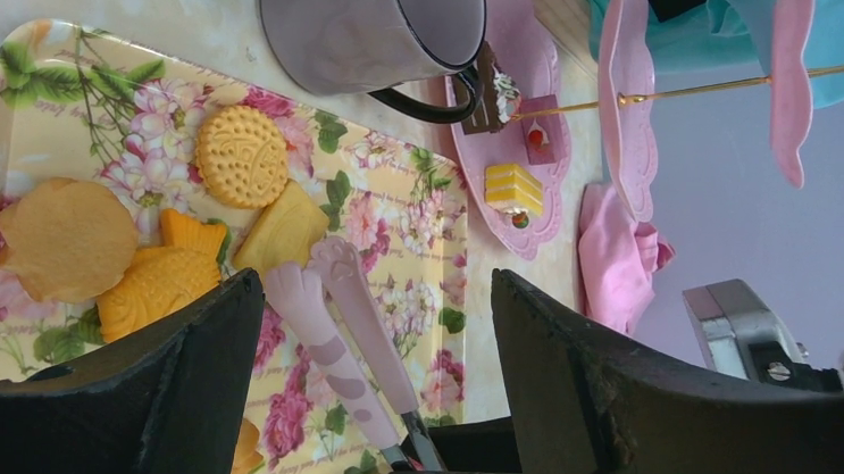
The flower-patterned tray at pixel [98, 105] sits 131 mm from the gripper's fingertips.
The brown snack at pixel [242, 149] sits 109 mm from the gripper's fingertips.
